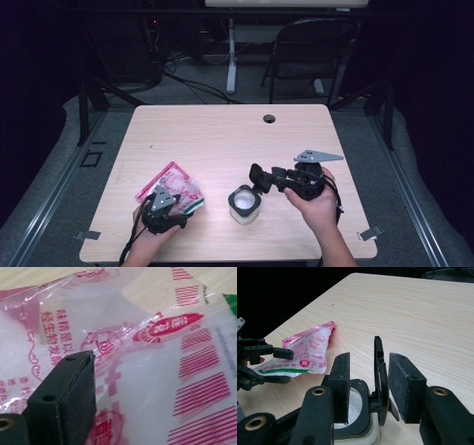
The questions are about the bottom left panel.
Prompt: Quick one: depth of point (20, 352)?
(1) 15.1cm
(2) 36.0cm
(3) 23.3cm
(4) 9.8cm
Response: (1) 15.1cm

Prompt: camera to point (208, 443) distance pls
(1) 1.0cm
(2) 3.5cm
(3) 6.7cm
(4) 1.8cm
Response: (3) 6.7cm

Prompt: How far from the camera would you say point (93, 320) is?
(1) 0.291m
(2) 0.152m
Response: (2) 0.152m

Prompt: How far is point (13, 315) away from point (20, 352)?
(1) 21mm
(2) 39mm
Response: (1) 21mm

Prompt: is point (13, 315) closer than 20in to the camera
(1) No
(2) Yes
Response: (2) Yes

